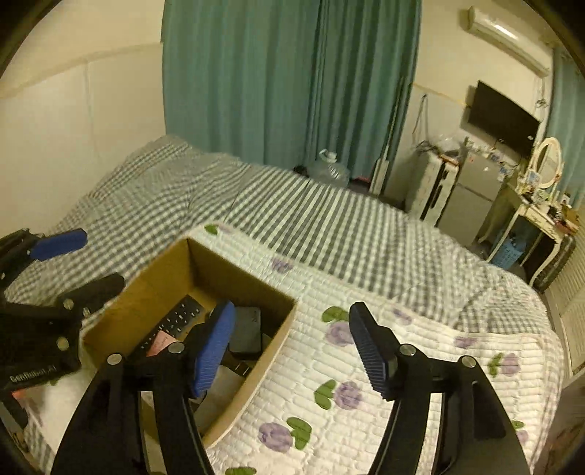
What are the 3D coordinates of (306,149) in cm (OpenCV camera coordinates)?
(15.5, -98.6, 218.1)

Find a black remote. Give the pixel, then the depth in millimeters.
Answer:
[176,322], 295 millimeters

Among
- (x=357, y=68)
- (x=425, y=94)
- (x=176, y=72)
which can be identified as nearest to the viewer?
(x=176, y=72)

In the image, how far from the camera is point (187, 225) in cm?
42.1

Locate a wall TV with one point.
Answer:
(501,117)

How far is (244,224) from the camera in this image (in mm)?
449

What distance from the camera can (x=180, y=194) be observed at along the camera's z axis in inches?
18.88

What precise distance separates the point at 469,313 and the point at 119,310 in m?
0.580

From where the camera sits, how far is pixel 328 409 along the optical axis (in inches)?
9.75

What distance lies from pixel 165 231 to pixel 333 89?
2.059 meters

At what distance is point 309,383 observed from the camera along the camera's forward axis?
26.9cm

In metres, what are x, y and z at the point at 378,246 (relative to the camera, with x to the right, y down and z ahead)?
(0.172, 0.003, 0.428)

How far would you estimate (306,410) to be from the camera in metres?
0.243

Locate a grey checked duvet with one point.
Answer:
(183, 205)

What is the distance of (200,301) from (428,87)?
217.5 centimetres

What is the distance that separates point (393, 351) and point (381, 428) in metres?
0.275

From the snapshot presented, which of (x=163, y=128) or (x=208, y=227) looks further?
(x=163, y=128)

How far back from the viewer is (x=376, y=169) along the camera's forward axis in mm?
2004

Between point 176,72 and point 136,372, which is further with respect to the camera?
point 176,72

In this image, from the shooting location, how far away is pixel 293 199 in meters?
0.532

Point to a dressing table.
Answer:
(541,216)

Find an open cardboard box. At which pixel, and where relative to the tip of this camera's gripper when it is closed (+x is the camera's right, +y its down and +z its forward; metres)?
[146, 292], offset (-0.199, 0.028, 0.129)
